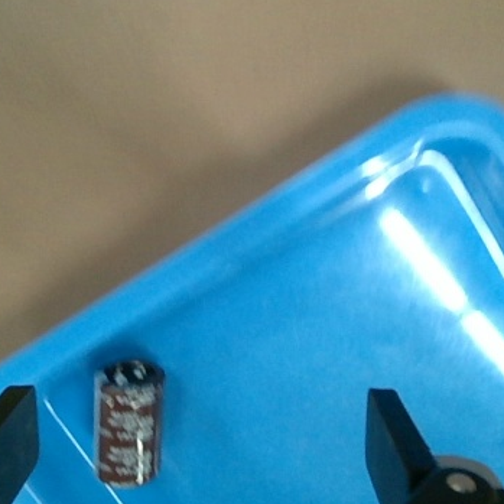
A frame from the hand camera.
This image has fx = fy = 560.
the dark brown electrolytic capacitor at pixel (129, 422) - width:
28 mm.
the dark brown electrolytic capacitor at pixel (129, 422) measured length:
52 mm.
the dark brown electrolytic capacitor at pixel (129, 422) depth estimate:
231 mm.
